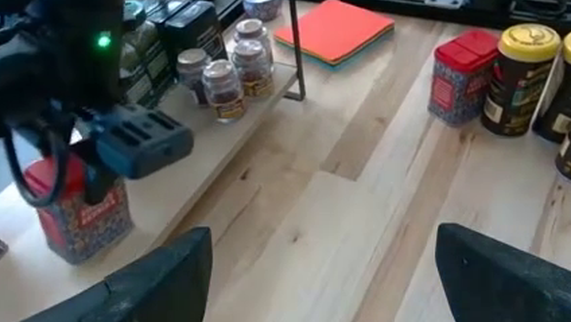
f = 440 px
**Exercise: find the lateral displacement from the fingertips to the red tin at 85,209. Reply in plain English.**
Roughly 16.8 centimetres left for the red tin at 85,209.

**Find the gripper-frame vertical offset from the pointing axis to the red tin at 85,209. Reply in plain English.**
The up/down move of the end effector in its own frame that lines it up with the red tin at 85,209 is 9.5 centimetres down.

